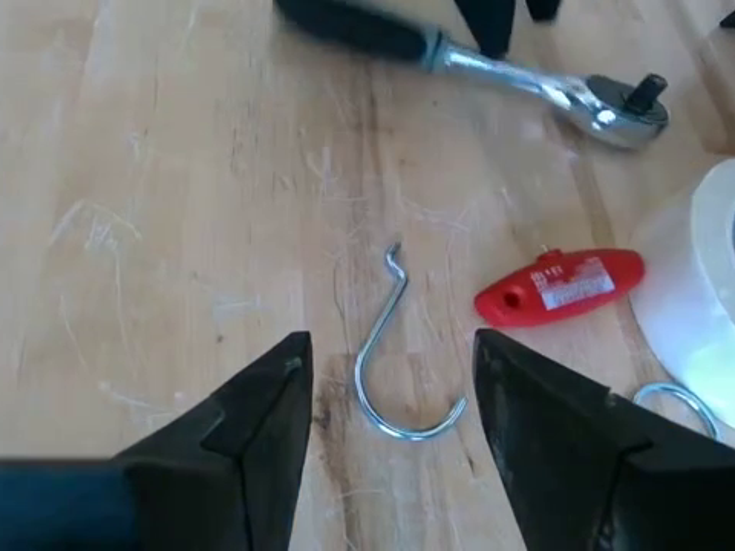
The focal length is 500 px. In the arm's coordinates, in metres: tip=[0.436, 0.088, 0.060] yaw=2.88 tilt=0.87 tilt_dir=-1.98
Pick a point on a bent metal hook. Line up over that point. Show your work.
Bent metal hook: pixel (360, 374)
Going straight down, the gripper lands at: (342, 420)
Error right in the image: about 0.006 m
Error up in the image: about 0.016 m
Image right, in the arm's axes = (cos(yaw), sin(yaw)) = (cos(2.88), sin(2.88)) = (-0.966, 0.259)
Image up, in the arm's axes = (-sin(yaw), cos(yaw)) = (-0.259, -0.966)
Move = error right * image right + error up * image up = 0.006 * (-0.966, 0.259) + 0.016 * (-0.259, -0.966) = (-0.010, -0.014) m
New position = tip + move = (0.436, 0.088) + (-0.010, -0.014) = (0.426, 0.074) m
Distance to move = sqrt((-0.010)^2 + (-0.014)^2) = 0.017 m
Lined up before the move (within 0.02 m)? 0.017 < 0.02, so yes
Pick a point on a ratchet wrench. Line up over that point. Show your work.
Ratchet wrench: pixel (470, 57)
Going straight down, the gripper lands at: (342, 420)
Error right in the image: about 0.058 m
Error up in the image: about 0.170 m
Image right, in the arm's axes = (cos(yaw), sin(yaw)) = (cos(2.88), sin(2.88)) = (-0.966, 0.259)
Image up, in the arm's axes = (-sin(yaw), cos(yaw)) = (-0.259, -0.966)
Move = error right * image right + error up * image up = 0.058 * (-0.966, 0.259) + 0.170 * (-0.259, -0.966) = (-0.100, -0.149) m
New position = tip + move = (0.436, 0.088) + (-0.100, -0.149) = (0.336, -0.061) m
Distance to move = sqrt((-0.100)^2 + (-0.149)^2) = 0.179 m
Lined up before the move (within 0.02 m)? 0.179 >= 0.02, so no
